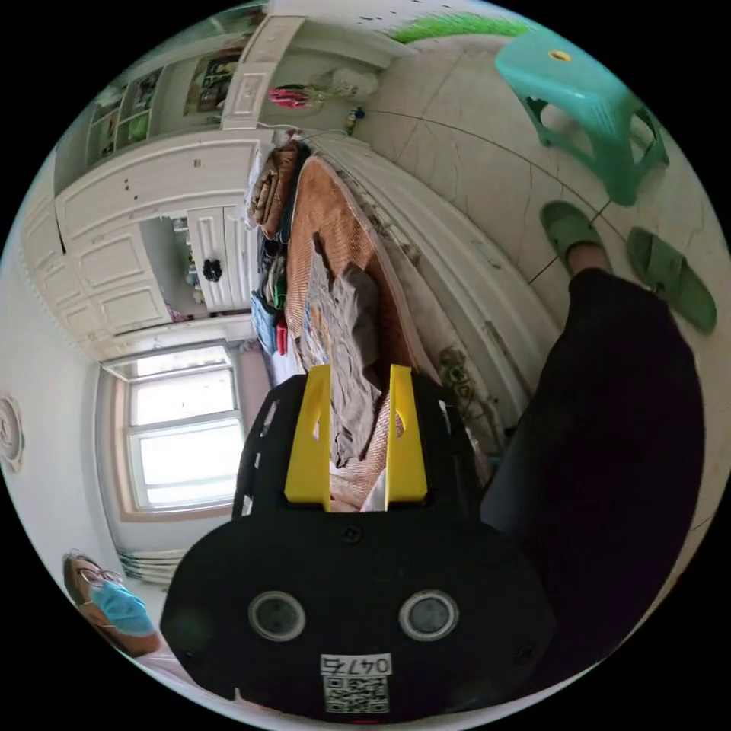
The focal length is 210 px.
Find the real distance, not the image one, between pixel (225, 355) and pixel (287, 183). Just about 2151 millimeters.
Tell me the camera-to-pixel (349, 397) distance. The camera is 323 millimeters from pixel (349, 397).
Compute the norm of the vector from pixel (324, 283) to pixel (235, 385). Straight line: 2304 millimeters.
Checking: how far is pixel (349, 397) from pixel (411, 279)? 191 millimeters or so.
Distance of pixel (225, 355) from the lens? The depth is 2119 millimeters.
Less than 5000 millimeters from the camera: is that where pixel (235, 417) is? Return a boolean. True
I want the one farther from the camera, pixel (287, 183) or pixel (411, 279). That's pixel (287, 183).
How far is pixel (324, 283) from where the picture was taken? Approximately 386 millimeters.
